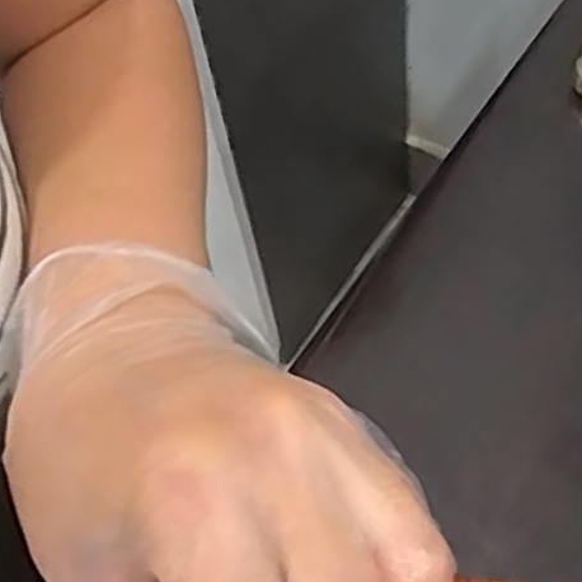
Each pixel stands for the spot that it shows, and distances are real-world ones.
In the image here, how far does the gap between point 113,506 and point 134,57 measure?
0.674ft

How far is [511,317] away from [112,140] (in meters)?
0.153

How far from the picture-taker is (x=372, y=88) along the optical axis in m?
1.197

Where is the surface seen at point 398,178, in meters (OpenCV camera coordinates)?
(0.173, -0.177, 1.269)

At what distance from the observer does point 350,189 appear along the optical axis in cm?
127.3

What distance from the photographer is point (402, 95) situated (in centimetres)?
120.2

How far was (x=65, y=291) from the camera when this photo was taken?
0.779 ft

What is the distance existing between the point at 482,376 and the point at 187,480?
0.447 feet

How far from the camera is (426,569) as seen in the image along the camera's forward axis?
6.46 inches

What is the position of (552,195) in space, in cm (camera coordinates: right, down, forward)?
(10.6, -3.9, 31.5)

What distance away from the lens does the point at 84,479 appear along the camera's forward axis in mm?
184

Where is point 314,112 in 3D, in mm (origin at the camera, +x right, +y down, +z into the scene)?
(42, -270, 1251)

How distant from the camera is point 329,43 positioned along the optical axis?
119.1 centimetres

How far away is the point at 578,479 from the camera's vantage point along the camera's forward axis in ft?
0.795

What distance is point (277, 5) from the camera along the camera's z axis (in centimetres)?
120.0
